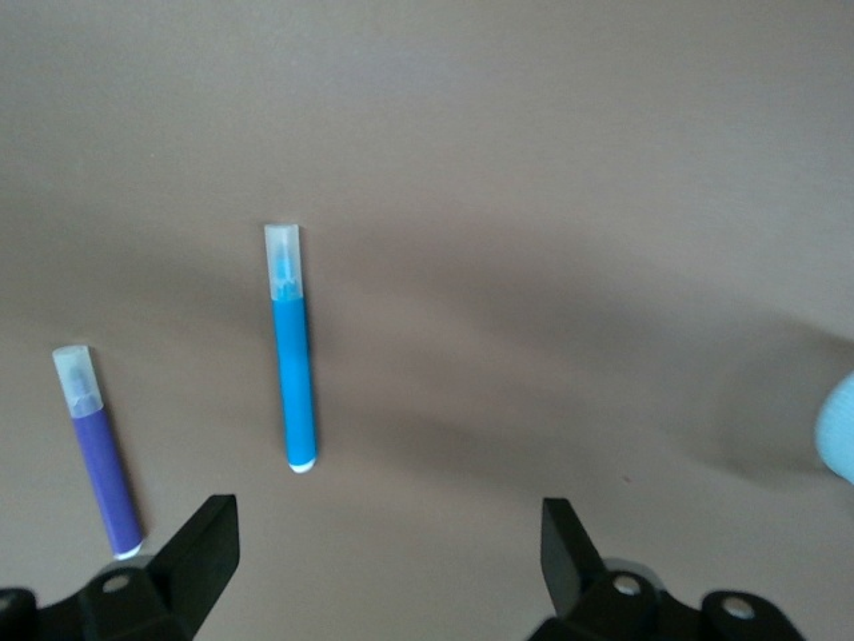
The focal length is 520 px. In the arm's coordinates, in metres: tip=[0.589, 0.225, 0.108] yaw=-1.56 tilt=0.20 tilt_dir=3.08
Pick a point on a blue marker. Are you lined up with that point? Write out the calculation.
Blue marker: at (283, 237)
Where the gripper would land: (410, 371)
Error right in the image ~ -0.057 m
Error up in the image ~ 0.072 m
Image right, in the arm's axes = (cos(yaw), sin(yaw)) = (cos(-1.56), sin(-1.56)) = (0.011, -1.000)
Image up, in the arm's axes = (-sin(yaw), cos(yaw)) = (1.000, 0.011)
Move = error right * image right + error up * image up = -0.057 * (0.011, -1.000) + 0.072 * (1.000, 0.011) = (0.071, 0.058) m
Goal = tip + move = (0.589, 0.225) + (0.071, 0.058) = (0.660, 0.283) m
Distance to move = sqrt(0.071**2 + 0.058**2) = 0.092 m
Lined up (within 0.02 m)? 0.092 >= 0.02, so no
